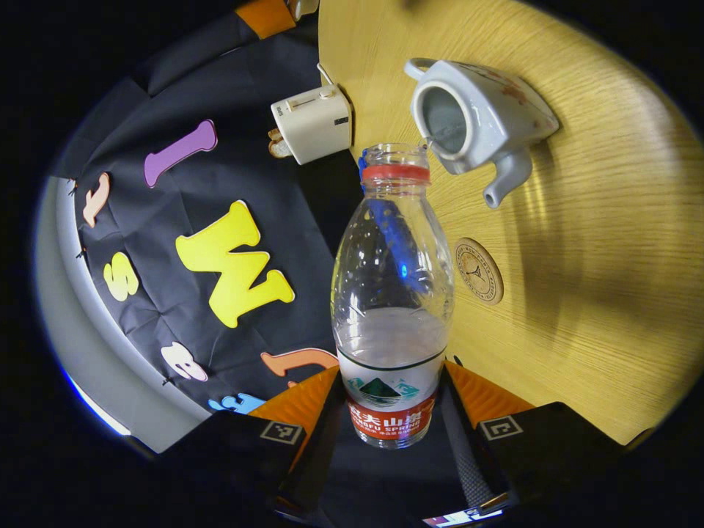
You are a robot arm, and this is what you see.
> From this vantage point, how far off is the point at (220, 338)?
About 27.1 inches from the camera.
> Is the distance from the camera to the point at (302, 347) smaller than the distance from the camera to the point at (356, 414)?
No
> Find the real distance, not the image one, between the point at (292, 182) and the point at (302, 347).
Somewhere around 21.6 inches.
